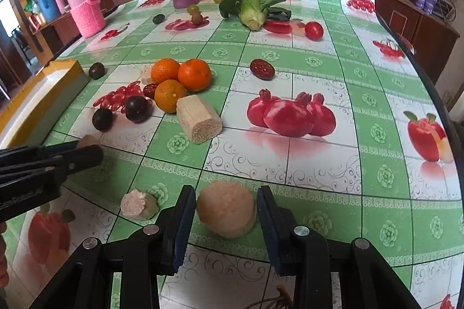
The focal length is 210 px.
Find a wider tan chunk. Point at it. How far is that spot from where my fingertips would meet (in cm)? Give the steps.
Where the fingertips would meet: pixel (225, 194), depth ≈ 12.9 cm
Wider tan chunk: pixel (200, 123), depth ≈ 16.2 cm
Ahead = object depth - fingertip depth = 16.2 - 12.9 = 3.3 cm
Right of the fingertips ≈ -2.0 cm
Down from the fingertips ≈ -4.8 cm
Straight-line distance = √(ahead² + right² + down²) = √(3.3² + (-2.0)² + (-4.8)²) = 6.2 cm
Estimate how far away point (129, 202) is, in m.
0.137
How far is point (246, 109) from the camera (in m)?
0.201
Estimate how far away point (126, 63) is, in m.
0.286
